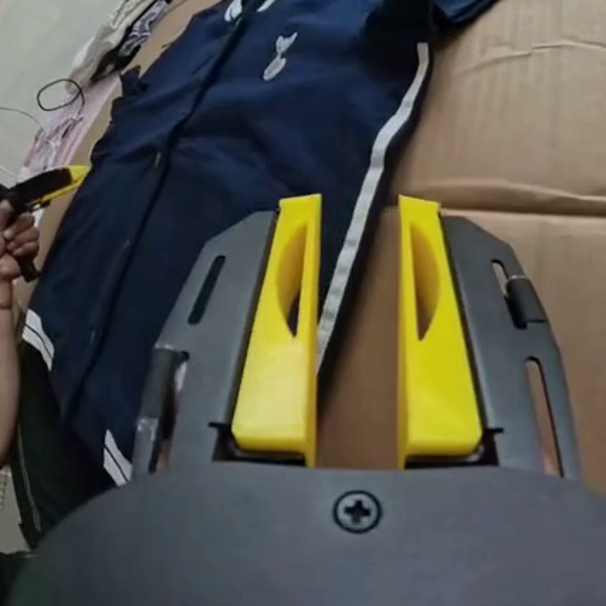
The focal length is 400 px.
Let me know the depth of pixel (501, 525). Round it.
5 centimeters

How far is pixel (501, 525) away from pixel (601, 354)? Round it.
15 centimeters

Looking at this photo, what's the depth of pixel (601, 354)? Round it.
15 centimeters

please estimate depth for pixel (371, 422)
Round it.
23 centimeters

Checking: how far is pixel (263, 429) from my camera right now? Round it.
7 centimeters

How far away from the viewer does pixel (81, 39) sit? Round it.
135 centimeters

